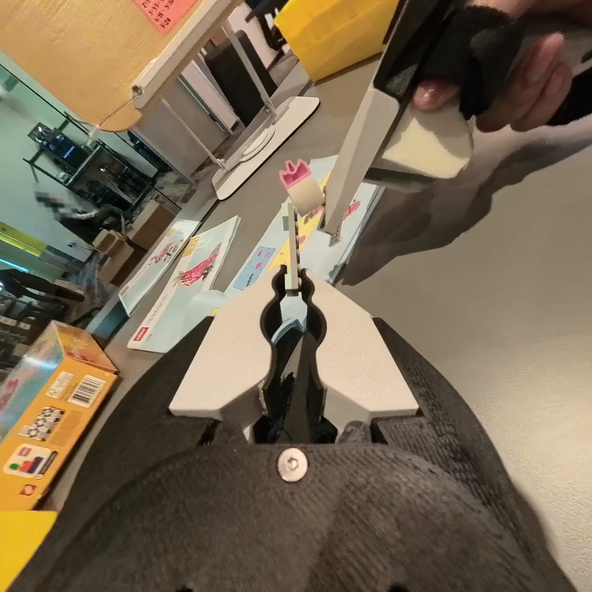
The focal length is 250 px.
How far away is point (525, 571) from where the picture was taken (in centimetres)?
3.8

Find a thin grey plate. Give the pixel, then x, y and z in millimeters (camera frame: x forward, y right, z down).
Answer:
(292, 246), at (128, -2, -25)

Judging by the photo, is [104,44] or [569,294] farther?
[104,44]

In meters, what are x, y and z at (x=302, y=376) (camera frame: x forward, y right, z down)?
(0.167, 0.004, 0.054)

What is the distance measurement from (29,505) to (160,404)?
36.9cm

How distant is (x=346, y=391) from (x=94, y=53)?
49.4 cm

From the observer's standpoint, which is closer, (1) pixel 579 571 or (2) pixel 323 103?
(1) pixel 579 571

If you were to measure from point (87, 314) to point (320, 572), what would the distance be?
4089 mm

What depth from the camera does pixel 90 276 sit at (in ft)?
15.680

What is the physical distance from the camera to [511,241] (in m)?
0.134

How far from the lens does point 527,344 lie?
0.110 metres

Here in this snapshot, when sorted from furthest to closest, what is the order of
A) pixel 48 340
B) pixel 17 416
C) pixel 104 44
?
1. pixel 48 340
2. pixel 104 44
3. pixel 17 416

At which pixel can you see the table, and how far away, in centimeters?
(480, 320), 12.4 centimeters

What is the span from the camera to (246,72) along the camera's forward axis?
2.326m

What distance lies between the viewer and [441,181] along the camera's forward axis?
18.0 cm

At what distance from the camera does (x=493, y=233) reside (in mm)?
141

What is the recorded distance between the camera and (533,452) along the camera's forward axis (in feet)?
0.308

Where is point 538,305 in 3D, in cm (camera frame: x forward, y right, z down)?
(11.4, 11.2, 0.4)

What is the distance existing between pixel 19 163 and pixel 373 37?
277.45 inches
